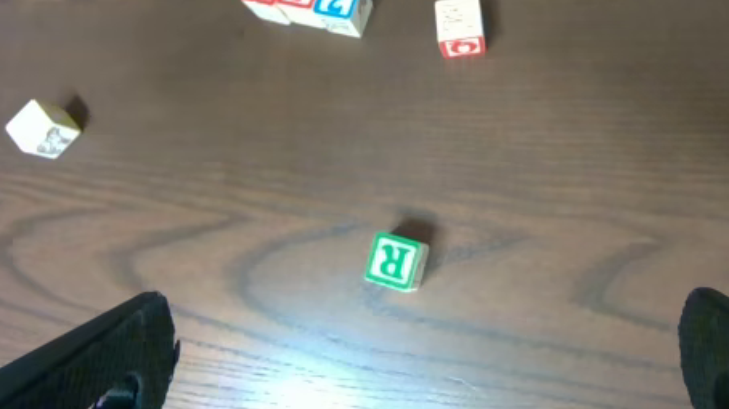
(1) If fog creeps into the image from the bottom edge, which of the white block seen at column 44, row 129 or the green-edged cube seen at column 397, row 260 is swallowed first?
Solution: The green-edged cube.
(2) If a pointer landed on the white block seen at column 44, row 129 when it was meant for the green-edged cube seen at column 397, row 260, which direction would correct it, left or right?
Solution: Right.
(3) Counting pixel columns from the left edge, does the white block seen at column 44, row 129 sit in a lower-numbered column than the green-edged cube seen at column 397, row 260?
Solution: Yes.
